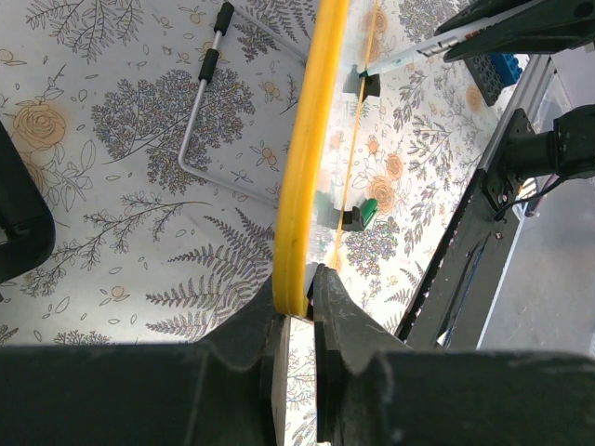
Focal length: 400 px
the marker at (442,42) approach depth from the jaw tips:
16 centimeters
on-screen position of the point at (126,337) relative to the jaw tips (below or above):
below
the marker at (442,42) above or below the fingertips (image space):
above
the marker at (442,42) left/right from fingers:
right: 8 centimeters
